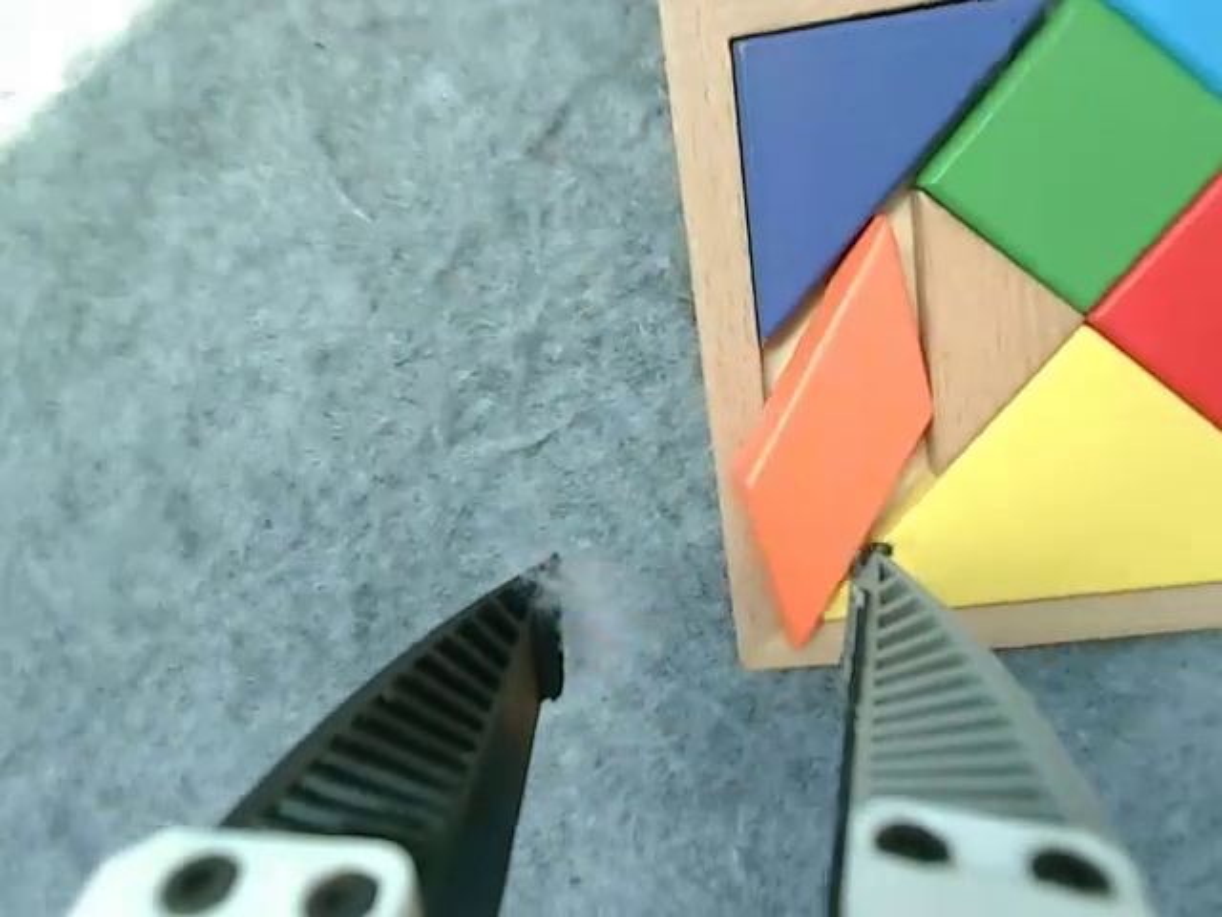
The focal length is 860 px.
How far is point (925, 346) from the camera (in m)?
0.146
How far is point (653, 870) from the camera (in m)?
0.187
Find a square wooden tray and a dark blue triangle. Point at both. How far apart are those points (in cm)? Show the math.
Square wooden tray: at (701, 230), depth: about 14.2 cm
Dark blue triangle: at (841, 134), depth: about 13.7 cm
Offset in the image plane: about 2.5 cm
Depth offset = 14.2 - 13.7 = 0.5 cm
Straight-line distance = sqrt(offset in the image plane^2 + depth offset^2) = sqrt(2.5^2 + 0.5^2) = 2.5 cm
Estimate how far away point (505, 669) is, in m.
0.109
